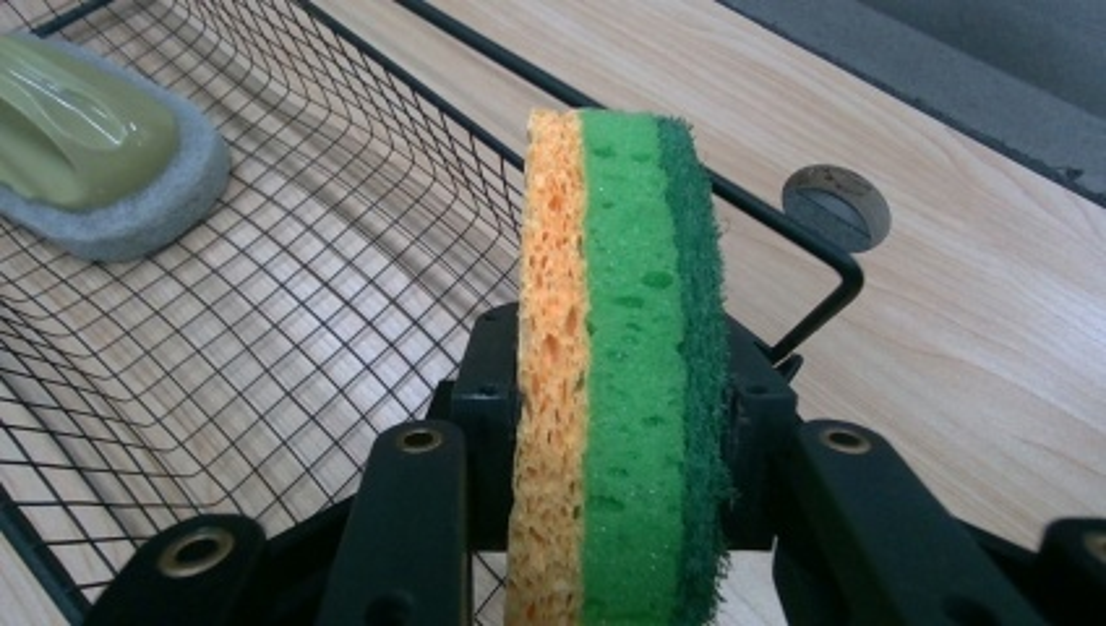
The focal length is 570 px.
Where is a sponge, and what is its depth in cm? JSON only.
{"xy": [139, 194], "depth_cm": 22.0}
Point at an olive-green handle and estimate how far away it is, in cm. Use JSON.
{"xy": [87, 129], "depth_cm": 20.9}
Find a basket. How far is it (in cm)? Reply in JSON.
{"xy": [212, 366], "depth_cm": 21.1}
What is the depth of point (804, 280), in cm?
23.9
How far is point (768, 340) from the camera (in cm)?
22.7
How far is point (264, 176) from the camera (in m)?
0.251
